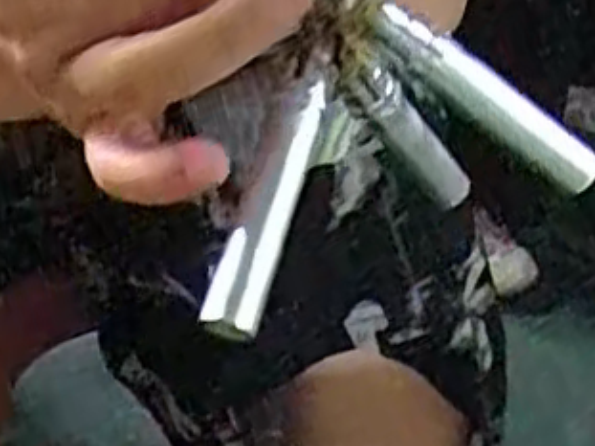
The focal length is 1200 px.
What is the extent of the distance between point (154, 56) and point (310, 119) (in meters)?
0.046

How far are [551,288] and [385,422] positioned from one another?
2.108 feet

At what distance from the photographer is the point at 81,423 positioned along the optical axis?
0.927 metres

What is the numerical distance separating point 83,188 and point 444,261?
0.869 ft

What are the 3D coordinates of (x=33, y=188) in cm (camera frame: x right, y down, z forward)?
(-15.7, -2.0, 70.8)

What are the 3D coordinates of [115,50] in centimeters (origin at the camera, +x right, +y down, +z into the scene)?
(-4.5, -4.3, 29.7)

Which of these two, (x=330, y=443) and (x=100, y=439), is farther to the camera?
(x=100, y=439)

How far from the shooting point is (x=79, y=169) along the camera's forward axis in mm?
705

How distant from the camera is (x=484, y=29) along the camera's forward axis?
40.50 inches

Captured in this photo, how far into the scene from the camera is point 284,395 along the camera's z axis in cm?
56.6

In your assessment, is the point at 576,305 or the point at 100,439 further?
the point at 576,305

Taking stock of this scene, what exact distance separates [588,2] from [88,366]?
0.589 meters

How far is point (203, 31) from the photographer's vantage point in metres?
0.287

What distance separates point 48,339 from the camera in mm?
888

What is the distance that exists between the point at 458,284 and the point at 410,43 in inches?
10.38

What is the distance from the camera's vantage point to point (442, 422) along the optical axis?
23.09 inches

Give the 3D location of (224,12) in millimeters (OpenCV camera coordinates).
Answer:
(-17, -51, 286)

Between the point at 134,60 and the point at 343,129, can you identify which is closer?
the point at 134,60

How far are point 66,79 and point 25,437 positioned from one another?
0.660 meters

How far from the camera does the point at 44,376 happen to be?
2.962 feet

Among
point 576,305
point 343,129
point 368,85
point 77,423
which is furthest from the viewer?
point 576,305

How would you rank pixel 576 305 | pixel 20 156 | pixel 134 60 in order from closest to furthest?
1. pixel 134 60
2. pixel 20 156
3. pixel 576 305

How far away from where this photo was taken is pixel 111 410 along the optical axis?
921 mm
